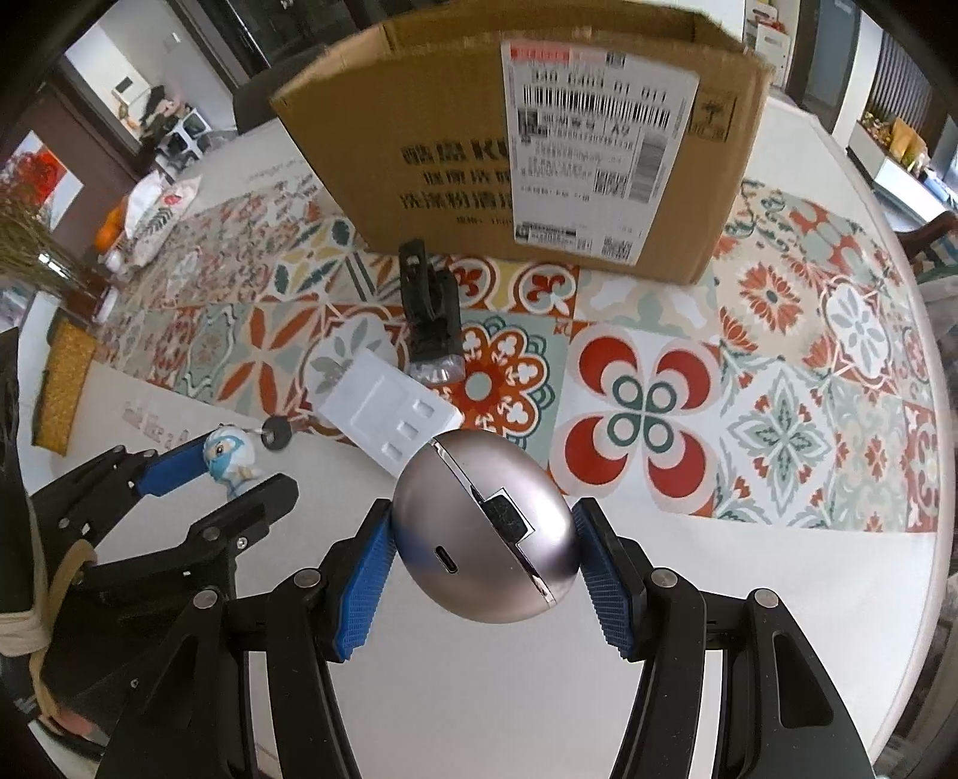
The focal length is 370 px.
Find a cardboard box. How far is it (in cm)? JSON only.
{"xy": [397, 117], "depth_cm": 12.7}
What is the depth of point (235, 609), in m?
0.063
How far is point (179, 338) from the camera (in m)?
0.298
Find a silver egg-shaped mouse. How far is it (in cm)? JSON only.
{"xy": [484, 531], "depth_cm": 9.3}
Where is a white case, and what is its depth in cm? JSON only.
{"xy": [384, 409], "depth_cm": 19.4}
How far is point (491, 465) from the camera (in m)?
0.100
